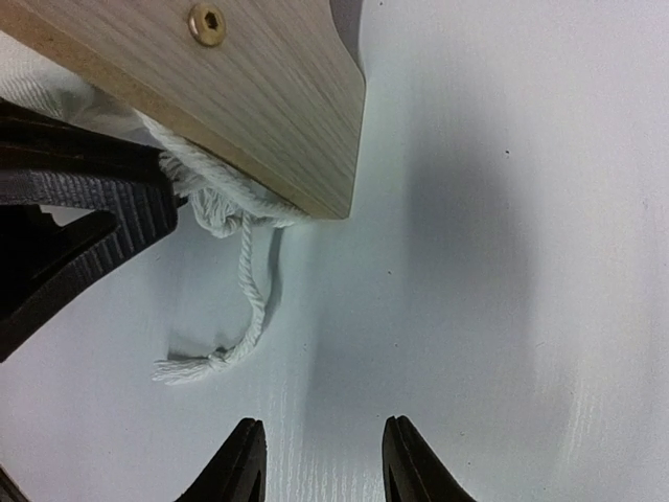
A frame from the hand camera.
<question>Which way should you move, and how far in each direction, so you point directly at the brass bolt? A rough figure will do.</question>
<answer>Left by 1 in, up by 4 in</answer>
